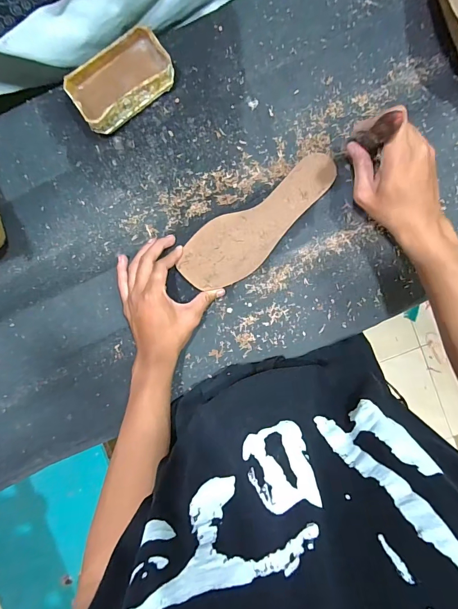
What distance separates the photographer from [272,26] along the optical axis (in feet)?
1.439

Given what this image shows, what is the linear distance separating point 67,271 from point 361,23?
51.9 centimetres

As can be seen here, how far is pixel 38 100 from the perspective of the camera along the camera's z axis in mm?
445

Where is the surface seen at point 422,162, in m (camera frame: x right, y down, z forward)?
(0.197, -0.145, 0.345)

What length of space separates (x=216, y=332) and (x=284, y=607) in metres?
0.328

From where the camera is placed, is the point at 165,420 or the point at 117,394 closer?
the point at 165,420

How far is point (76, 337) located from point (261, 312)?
26.3 centimetres

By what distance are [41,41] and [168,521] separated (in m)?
0.662

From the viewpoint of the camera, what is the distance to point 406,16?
451 millimetres

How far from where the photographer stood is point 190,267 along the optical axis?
452 mm

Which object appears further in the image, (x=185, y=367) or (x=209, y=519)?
(x=185, y=367)

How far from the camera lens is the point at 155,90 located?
1.380ft

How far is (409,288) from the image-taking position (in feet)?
1.535

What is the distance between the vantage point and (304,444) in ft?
0.851

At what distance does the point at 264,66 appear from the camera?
0.444 m

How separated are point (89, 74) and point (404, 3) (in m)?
0.417

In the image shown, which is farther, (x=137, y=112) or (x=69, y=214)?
(x=69, y=214)

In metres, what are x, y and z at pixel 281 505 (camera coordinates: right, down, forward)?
(0.033, 0.126, 0.211)

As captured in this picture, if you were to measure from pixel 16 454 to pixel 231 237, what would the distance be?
43.0 centimetres

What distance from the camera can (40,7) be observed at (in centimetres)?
47.6

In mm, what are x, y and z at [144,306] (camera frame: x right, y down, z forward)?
(-103, 2, 412)

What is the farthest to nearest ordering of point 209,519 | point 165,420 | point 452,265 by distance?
point 165,420 → point 452,265 → point 209,519

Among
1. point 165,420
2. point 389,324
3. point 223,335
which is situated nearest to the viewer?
point 165,420
